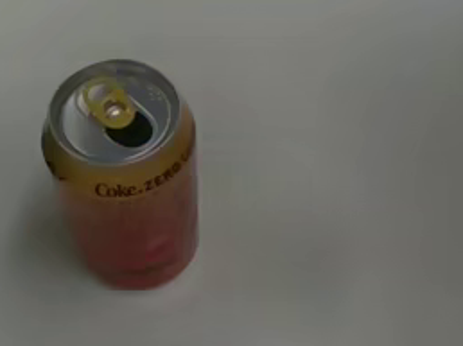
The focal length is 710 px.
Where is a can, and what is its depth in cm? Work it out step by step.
Position in the image: (121, 176)
Opposite edges: (61, 199), (196, 150)
Apparent size = √((196 − 61)² + (199 − 150)²) = 144 px
Actual size ≈ 6.2 cm
Distance from the camera = focal length × actual size ÷ apparent size = 710 × 6.2 ÷ 144 = 30.6 cm
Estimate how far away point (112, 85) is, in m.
0.300
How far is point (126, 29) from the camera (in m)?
0.483
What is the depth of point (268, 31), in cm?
49.4
